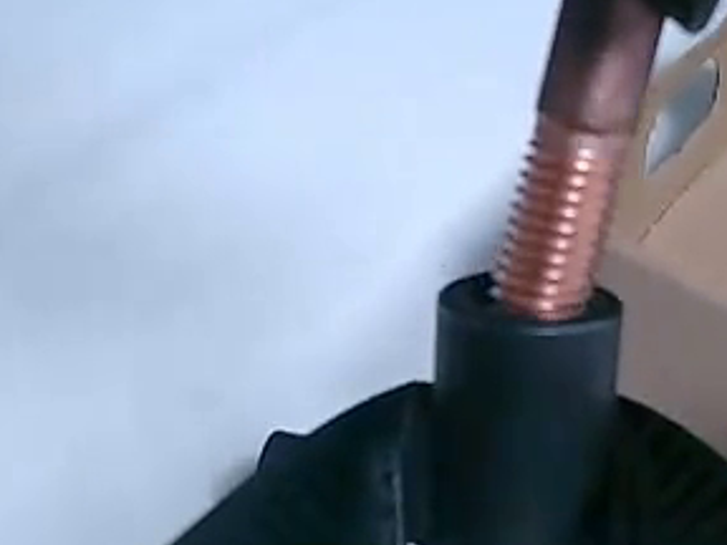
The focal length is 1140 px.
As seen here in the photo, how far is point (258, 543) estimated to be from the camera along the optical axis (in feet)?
0.360

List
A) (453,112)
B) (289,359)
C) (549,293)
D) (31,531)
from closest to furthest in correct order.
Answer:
(549,293) → (31,531) → (289,359) → (453,112)

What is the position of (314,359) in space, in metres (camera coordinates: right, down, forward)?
(-0.013, 0.024, 0.319)

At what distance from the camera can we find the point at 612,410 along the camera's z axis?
125 millimetres

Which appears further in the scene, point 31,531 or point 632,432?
point 31,531

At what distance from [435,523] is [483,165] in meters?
0.254

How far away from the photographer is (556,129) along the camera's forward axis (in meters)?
0.114

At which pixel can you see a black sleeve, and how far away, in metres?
(518, 415), 0.119 metres

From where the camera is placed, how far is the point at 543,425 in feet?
0.391

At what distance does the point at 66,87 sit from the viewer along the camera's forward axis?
1.349ft

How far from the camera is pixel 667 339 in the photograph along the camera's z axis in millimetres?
255

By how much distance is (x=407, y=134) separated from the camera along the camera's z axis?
38.7 centimetres

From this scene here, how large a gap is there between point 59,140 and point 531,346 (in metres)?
0.303

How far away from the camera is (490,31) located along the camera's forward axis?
0.429 meters

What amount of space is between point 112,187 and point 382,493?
0.889 ft

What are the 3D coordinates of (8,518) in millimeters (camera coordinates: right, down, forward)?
(-82, 58, 290)

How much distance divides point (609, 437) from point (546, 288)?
21mm

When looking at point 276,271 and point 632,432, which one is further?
point 276,271
